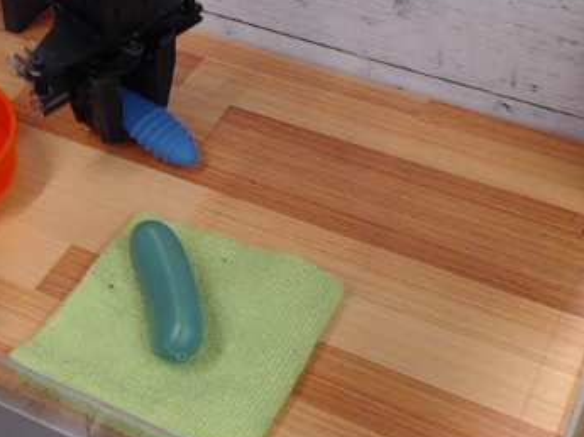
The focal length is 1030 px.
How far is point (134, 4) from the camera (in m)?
0.460
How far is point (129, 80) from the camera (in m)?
0.528
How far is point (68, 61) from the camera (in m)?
0.457
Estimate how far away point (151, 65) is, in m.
0.503
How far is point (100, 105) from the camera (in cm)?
48.2
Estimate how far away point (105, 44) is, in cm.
46.4
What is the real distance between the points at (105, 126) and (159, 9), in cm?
6.2
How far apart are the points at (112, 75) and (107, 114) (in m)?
0.022
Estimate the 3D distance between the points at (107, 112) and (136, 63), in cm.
3.7
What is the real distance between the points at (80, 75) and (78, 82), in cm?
0.3
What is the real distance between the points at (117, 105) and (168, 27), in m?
0.045
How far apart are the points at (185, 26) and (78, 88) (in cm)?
6.8
